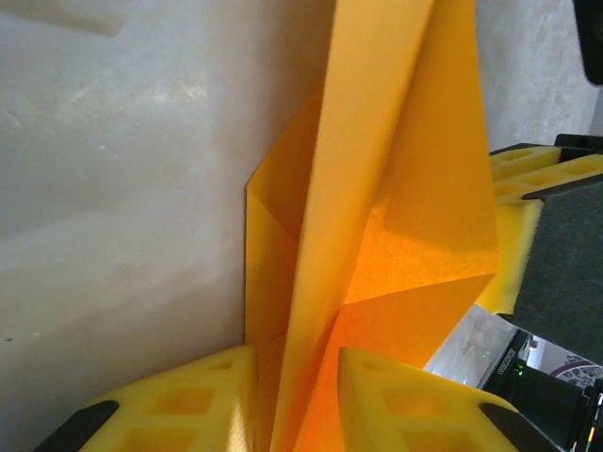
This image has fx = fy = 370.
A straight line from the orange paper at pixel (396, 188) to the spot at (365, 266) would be 2.3 cm long.
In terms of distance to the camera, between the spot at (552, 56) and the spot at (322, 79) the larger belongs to the spot at (552, 56).
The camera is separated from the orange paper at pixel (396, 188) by 9.6 cm.
